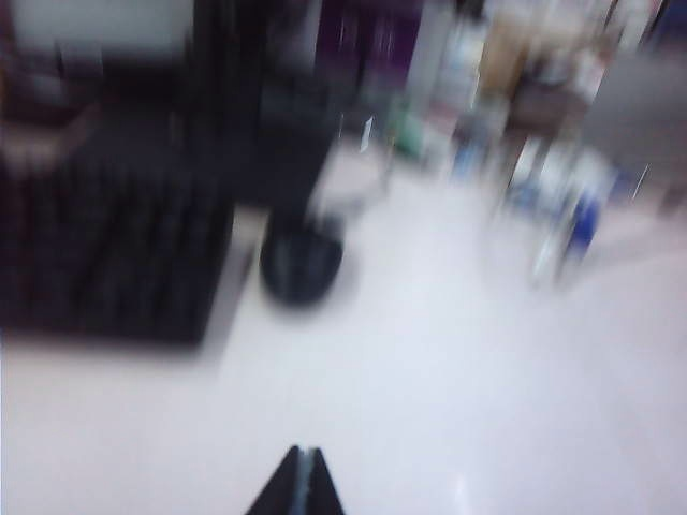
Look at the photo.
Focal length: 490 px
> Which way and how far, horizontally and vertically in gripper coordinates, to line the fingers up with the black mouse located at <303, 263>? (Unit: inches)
Aligning the claw with the black mouse located at <303, 263> in gripper coordinates takes 1.1 in left and 3.6 in down.
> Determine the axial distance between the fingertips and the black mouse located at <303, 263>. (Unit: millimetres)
Moving straight along its axis, the tool tip reaches the level of the black mouse located at <303, 263> after 235 mm.
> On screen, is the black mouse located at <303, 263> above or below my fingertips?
The black mouse located at <303, 263> appears above the fingertips in the image.
